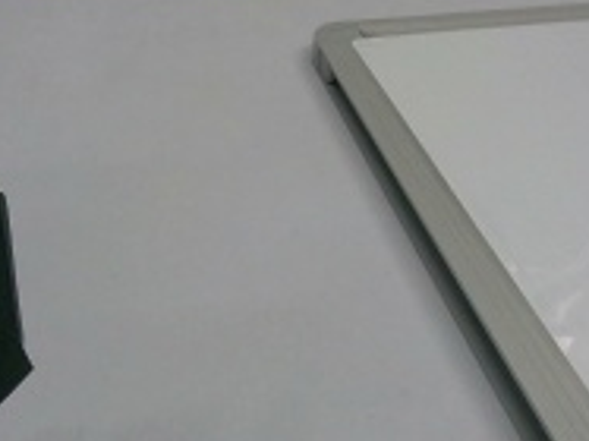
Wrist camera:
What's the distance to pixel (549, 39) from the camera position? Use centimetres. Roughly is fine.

About 34 cm.

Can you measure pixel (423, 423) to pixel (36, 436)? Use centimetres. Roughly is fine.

About 10 cm.

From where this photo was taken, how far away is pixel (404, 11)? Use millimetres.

About 386 mm.

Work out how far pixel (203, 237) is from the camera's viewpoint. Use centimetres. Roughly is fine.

About 24 cm.

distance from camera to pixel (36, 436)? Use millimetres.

About 177 mm.

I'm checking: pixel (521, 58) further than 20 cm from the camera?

Yes.

